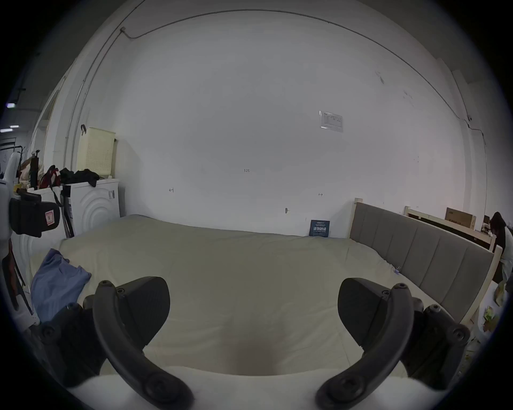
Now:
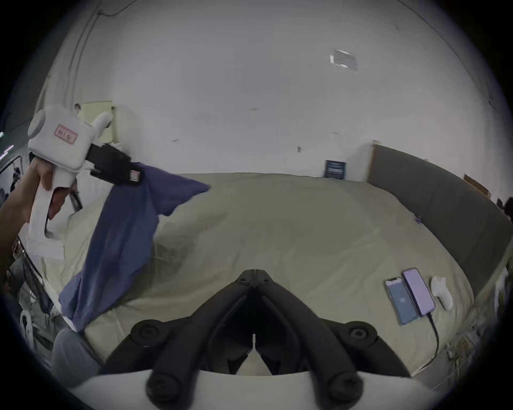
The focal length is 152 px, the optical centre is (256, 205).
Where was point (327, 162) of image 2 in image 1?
[312, 221]
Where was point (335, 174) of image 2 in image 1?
[319, 232]
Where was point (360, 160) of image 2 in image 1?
[343, 218]
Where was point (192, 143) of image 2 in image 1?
[187, 195]
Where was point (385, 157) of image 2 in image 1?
[366, 214]
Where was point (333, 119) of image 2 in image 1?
[319, 182]
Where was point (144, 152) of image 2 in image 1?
[140, 195]
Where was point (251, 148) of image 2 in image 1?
[242, 207]
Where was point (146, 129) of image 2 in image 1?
[144, 172]
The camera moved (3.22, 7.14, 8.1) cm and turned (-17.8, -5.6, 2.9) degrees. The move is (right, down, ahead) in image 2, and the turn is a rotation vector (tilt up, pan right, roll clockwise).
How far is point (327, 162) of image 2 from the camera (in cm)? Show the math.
In image 1: (312, 221)
Lens distortion: too large to triangulate
Depth by eye ≈ 106.1 cm
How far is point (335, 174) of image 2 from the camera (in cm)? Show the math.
In image 1: (319, 232)
Lens distortion: too large to triangulate
Depth by eye ≈ 108.9 cm
